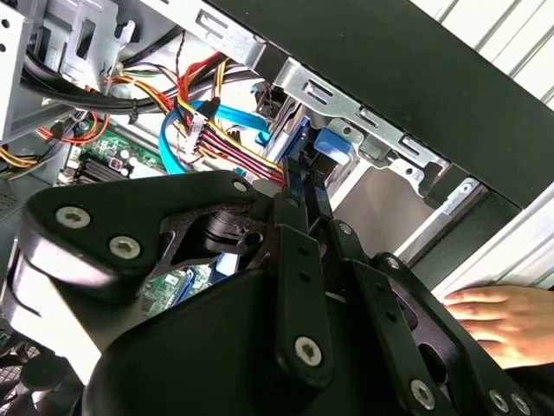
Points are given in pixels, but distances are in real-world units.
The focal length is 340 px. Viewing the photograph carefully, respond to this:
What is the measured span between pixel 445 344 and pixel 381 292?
2.4 centimetres

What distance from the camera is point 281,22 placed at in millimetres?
120

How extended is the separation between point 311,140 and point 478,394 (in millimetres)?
115

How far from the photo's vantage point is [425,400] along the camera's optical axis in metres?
0.065

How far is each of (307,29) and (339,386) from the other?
0.112 metres

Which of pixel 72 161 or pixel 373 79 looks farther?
pixel 72 161

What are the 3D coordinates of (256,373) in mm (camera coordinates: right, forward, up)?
(-4, 64, -31)

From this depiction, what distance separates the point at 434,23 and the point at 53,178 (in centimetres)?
36.6

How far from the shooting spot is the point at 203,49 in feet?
0.926

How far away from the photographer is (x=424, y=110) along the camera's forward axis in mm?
132

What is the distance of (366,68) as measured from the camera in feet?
0.413

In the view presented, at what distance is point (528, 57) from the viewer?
279 mm

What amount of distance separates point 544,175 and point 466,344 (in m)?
0.092

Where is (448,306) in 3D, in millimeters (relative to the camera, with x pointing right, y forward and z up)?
(203, 399, -117)

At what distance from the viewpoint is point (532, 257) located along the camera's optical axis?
36.9cm

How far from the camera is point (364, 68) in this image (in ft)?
0.413

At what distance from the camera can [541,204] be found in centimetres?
33.8

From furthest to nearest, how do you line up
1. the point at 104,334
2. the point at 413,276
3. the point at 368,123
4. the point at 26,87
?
the point at 26,87 > the point at 368,123 > the point at 413,276 > the point at 104,334

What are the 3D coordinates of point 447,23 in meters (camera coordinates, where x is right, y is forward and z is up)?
(0.137, 0.271, 0.146)

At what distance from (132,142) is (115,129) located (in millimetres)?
21

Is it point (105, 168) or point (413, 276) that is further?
point (105, 168)

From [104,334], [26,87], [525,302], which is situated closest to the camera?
[104,334]

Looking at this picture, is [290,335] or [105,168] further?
[105,168]
